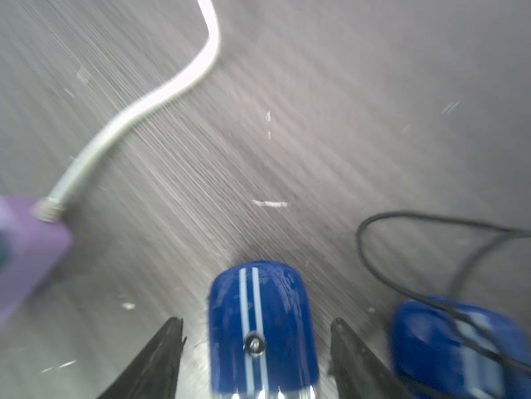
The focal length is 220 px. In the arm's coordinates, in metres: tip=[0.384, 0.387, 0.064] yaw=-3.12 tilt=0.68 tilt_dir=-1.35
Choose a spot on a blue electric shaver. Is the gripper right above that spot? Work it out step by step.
Blue electric shaver: pixel (262, 303)
Going straight down, the gripper lands at: (270, 319)
Gap right in the image ≈ -0.004 m
Gap up in the image ≈ 0.007 m
Image right, in the arm's axes = (cos(yaw), sin(yaw)) = (cos(-3.12), sin(-3.12)) = (-1.000, -0.022)
Image up, in the arm's axes = (-sin(yaw), cos(yaw)) = (0.022, -1.000)
Move = gap right · image right + gap up · image up = -0.004 · (-1.000, -0.022) + 0.007 · (0.022, -1.000) = (0.004, -0.007) m
Goal = tip + move = (0.384, 0.387) + (0.004, -0.007) = (0.388, 0.380) m
Distance to move = √(0.004² + (-0.007)²) = 0.008 m
Lined up (within 0.02 m)? 0.008 < 0.02, so yes
